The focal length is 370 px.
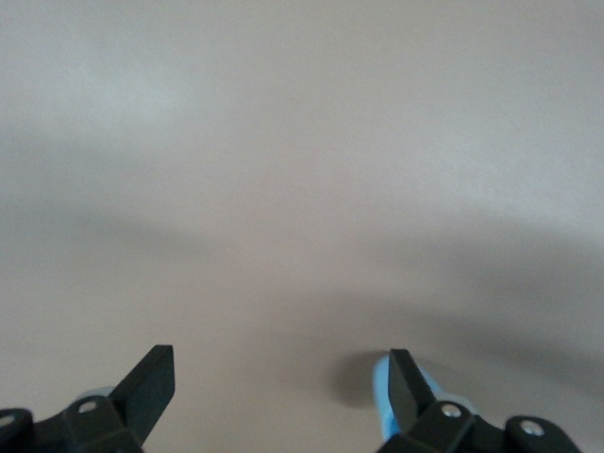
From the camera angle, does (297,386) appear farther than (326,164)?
Yes

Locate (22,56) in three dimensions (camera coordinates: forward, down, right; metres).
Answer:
(0.401, -0.192, -0.312)

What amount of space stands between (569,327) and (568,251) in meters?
0.102

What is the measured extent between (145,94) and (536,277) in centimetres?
52.1

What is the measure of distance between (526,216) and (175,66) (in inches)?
17.69

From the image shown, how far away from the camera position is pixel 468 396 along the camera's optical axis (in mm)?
485

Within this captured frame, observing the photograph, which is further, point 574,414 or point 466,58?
point 574,414

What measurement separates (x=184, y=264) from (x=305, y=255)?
0.148 metres

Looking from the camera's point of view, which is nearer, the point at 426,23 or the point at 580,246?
the point at 426,23

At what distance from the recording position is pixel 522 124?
16.71 inches

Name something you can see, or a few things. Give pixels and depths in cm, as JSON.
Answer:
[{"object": "cup", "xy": [380, 385], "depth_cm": 42.9}]

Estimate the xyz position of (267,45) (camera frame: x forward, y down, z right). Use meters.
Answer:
(0.404, -0.205, -0.042)

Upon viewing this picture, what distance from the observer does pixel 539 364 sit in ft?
1.575

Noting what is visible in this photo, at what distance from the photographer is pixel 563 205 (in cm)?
44.3

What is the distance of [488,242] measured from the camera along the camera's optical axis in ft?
1.473

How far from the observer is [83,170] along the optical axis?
16.69 inches

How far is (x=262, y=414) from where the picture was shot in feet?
1.591

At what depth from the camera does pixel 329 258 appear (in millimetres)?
449
